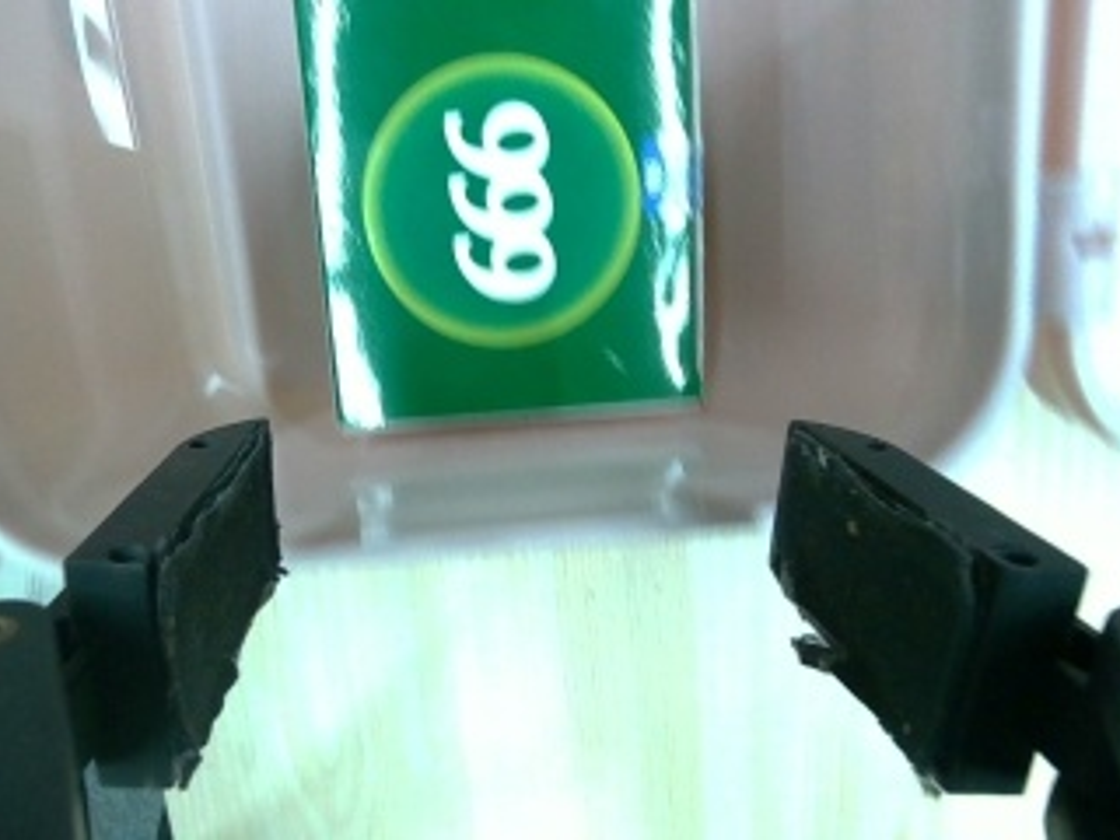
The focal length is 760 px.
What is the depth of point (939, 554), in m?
0.069
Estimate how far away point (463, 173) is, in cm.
14.9
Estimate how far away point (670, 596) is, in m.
0.249
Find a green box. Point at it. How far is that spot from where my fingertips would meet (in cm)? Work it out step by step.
Where the fingertips would meet: pixel (517, 463), depth ≈ 11.2 cm
Green box: pixel (502, 113), depth ≈ 14.7 cm
Ahead = object depth − fingertip depth = 14.7 − 11.2 = 3.5 cm
Right of the fingertips ≈ 0.0 cm
Down from the fingertips ≈ -6.5 cm
Distance = √(ahead² + right² + down²) = √(3.5² + 0.0² + (-6.5)²) = 7.4 cm
